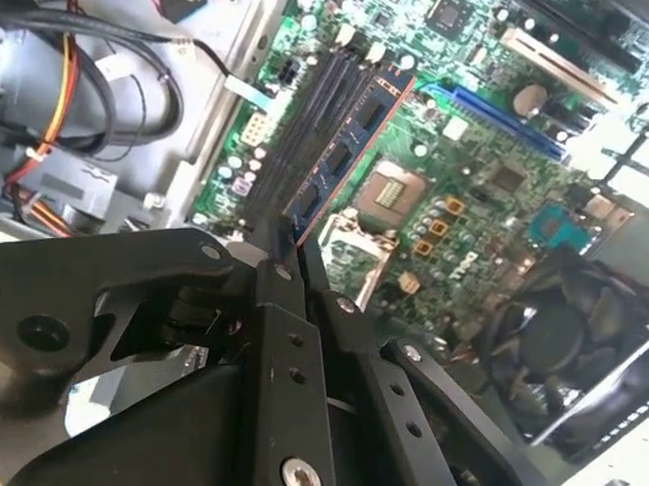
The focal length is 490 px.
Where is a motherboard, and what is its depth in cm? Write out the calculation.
Pixel: (459, 190)
Edges: (270, 50), (625, 219)
Apparent size = √((625 − 270)² + (219 − 50)²) = 393 px
Actual size ≈ 25.1 cm
Depth = focal length × actual size / apparent size = 490 × 25.1 / 393 = 31.3 cm
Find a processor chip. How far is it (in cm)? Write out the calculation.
Pixel: (448, 15)
Edges: (434, 5), (465, 25)
Apparent size = √((465 − 434)² + (25 − 5)²) = 37 px
Actual size ≈ 2.2 cm
Depth = focal length × actual size / apparent size = 490 × 2.2 / 37 = 29.1 cm
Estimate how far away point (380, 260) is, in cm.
35.8
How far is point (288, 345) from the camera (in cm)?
8.8
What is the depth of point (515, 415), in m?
0.278
